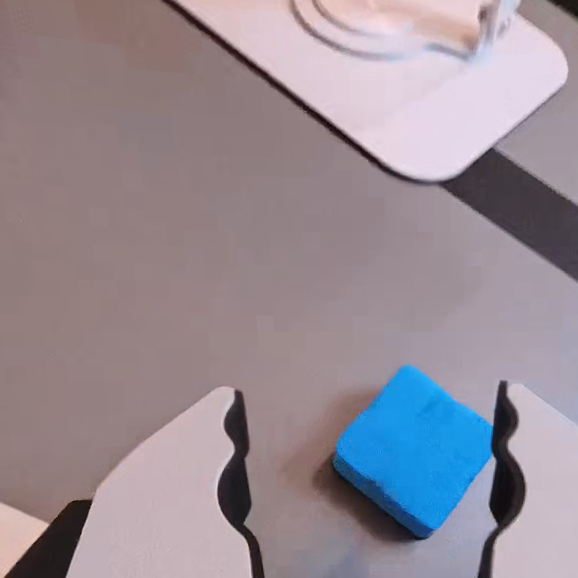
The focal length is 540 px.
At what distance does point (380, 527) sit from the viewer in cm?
18.8

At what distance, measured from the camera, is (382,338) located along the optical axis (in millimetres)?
239

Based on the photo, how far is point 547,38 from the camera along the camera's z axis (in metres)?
0.37

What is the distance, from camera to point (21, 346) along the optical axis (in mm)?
230

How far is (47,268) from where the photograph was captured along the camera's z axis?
0.25 m

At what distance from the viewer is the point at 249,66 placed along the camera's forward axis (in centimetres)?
33.7
